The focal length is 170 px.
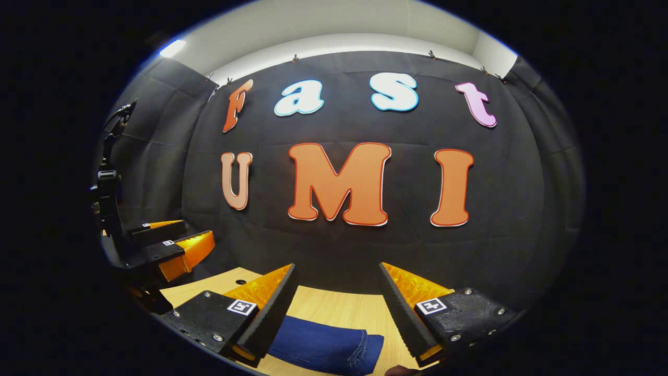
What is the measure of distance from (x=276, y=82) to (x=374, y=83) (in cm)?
44.6

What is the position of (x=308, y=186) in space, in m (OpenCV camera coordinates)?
(-0.091, -0.024, 0.563)

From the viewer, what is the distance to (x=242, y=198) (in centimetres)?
64.1

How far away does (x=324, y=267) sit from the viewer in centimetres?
58.9

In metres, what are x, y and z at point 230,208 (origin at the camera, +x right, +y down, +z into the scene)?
(-0.482, 0.083, 0.665)

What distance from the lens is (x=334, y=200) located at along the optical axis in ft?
1.797

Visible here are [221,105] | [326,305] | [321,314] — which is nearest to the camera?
[321,314]

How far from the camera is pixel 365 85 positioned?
1.683 feet

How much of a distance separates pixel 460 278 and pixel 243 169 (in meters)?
1.083

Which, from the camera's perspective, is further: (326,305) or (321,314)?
(326,305)

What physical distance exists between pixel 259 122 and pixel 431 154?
0.689m

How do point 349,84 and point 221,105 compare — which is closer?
point 349,84

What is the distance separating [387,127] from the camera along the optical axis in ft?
1.656

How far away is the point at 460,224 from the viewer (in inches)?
18.37

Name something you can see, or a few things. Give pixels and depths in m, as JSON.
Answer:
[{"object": "wooden table", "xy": [339, 310], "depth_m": 0.467}]

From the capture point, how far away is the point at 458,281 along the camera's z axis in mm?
481

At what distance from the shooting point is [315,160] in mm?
553

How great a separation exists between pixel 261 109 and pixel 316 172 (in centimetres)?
43.1
